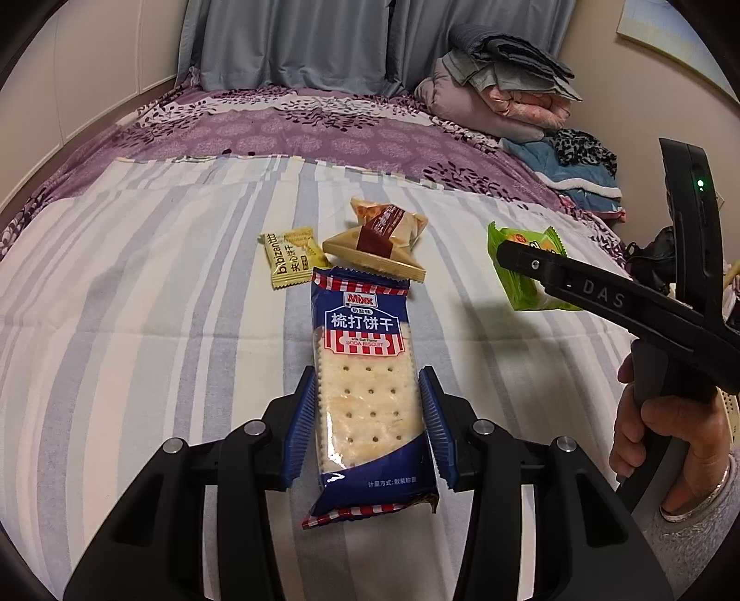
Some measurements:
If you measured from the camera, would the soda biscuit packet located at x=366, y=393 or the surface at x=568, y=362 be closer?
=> soda biscuit packet located at x=366, y=393
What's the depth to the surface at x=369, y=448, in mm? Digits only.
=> 94
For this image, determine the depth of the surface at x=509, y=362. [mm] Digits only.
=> 208
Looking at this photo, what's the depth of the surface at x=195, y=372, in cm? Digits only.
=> 15.4
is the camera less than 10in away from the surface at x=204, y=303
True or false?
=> True
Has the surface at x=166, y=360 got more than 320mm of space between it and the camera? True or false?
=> False
